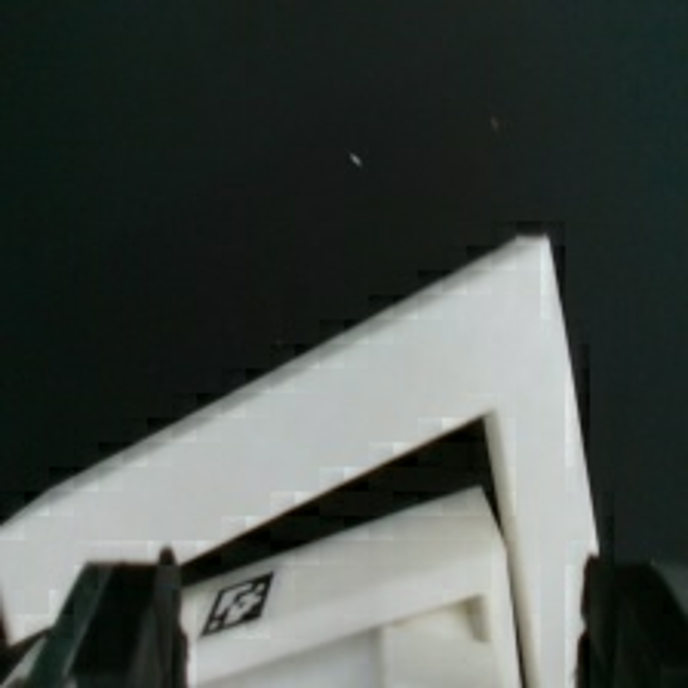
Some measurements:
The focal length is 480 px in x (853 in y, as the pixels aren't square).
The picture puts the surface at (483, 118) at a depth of 153 millimetres.
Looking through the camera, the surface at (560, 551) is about 132 millimetres away.
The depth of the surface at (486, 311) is 128 millimetres.
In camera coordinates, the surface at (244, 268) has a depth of 161 millimetres.
